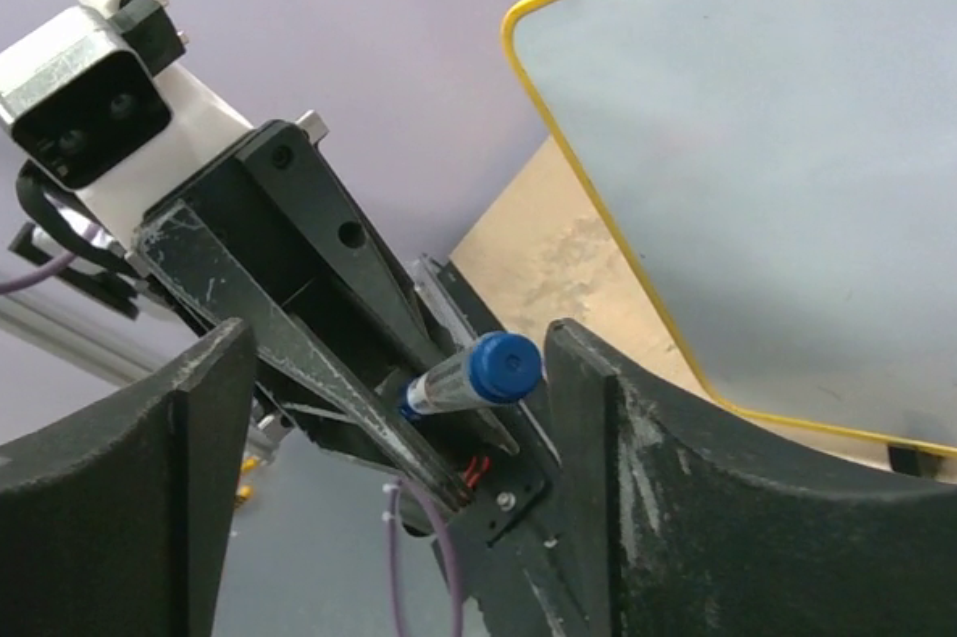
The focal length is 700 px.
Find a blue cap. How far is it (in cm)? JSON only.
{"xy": [507, 358], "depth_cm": 10.0}
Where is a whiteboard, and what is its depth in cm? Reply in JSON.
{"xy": [806, 84], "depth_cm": 25.4}
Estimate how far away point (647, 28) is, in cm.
28.3
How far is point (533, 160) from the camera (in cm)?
78.7
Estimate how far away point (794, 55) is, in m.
0.250
